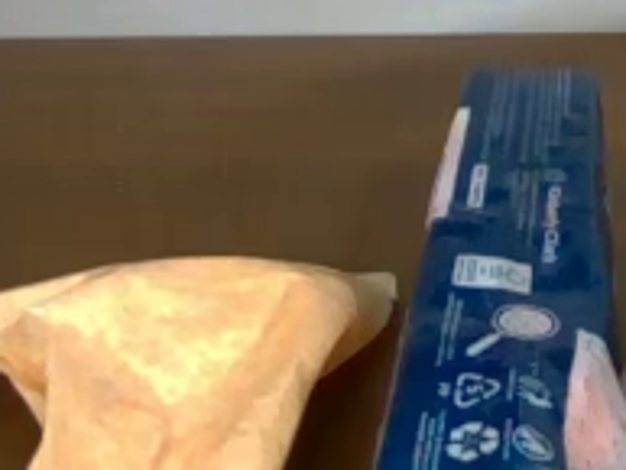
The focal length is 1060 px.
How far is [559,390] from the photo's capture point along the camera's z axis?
25.0 cm

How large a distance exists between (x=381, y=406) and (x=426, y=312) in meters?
0.09

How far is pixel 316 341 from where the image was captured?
34.9 cm

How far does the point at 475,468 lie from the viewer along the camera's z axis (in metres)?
0.23

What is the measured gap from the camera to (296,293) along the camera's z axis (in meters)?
0.37

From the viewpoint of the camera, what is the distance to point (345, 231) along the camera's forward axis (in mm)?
456

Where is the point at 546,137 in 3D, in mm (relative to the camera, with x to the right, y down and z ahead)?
(79, -33, 351)

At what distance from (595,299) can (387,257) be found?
6.33 inches

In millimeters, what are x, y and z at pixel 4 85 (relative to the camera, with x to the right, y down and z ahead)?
(-164, -83, 621)

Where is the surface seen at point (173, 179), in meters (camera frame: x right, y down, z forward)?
(-0.061, -0.026, 0.509)

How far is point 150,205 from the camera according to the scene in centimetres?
49.2

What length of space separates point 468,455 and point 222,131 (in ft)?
1.10

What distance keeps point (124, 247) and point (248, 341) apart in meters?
0.13

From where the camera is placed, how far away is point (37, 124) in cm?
57.6

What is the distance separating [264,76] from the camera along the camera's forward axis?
598 mm

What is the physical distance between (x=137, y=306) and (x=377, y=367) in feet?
0.27

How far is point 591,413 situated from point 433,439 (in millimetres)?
40

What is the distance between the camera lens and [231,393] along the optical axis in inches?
13.23
